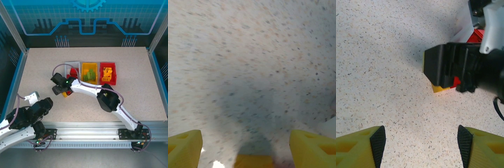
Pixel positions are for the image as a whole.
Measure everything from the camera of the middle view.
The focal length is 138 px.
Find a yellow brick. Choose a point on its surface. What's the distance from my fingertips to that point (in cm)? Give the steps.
Where the fingertips would meet: pixel (245, 136), depth ≈ 9.3 cm
Yellow brick: pixel (253, 161), depth ≈ 11.9 cm
Forward = object depth - fingertip depth = 11.9 - 9.3 = 2.6 cm
Right of the fingertips ≈ 0.8 cm
Down from the fingertips ≈ 3.2 cm
Distance = √(forward² + right² + down²) = √(2.6² + 0.8² + 3.2²) = 4.2 cm
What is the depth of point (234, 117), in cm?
13.2
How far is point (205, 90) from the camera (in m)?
0.138
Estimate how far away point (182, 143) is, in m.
0.070
